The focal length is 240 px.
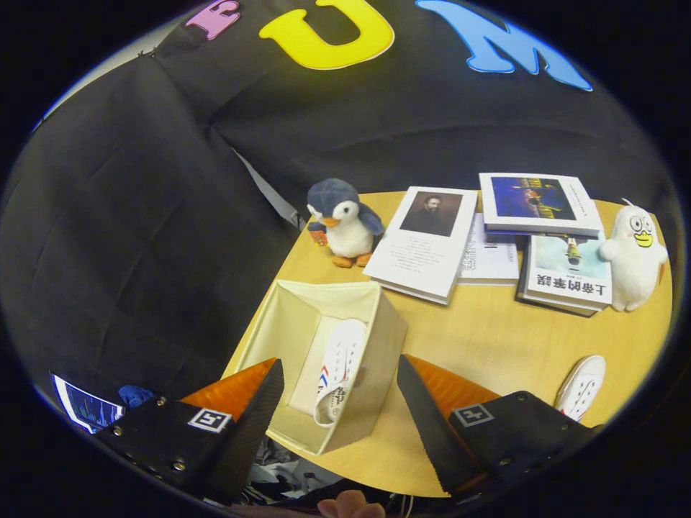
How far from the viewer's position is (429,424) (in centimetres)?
7.7

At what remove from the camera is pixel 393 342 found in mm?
337

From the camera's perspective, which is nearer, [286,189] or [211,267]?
[211,267]

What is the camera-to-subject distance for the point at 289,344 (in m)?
0.40

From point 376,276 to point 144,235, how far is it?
82.2 centimetres

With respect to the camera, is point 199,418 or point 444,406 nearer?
point 199,418

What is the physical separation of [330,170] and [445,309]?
2.156 ft

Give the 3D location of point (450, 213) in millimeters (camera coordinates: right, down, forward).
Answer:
(212, -108, 439)

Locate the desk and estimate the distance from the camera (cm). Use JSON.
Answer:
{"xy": [490, 338], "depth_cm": 32.0}

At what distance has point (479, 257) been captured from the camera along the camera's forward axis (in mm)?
392

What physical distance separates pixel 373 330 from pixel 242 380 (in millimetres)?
184

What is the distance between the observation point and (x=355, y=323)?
0.42 meters

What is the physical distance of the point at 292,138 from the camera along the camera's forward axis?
0.71m

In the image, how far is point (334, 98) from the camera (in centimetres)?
50.7

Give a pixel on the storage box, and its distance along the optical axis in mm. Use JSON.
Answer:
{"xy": [332, 360], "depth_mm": 387}

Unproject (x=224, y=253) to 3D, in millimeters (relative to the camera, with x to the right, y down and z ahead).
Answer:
(-516, -31, 916)

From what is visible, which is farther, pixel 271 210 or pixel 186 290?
pixel 271 210

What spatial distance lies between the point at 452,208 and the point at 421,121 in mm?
288

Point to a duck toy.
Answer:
(634, 255)

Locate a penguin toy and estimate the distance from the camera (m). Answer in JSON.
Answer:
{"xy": [342, 221], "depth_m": 0.449}

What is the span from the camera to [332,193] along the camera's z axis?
412mm
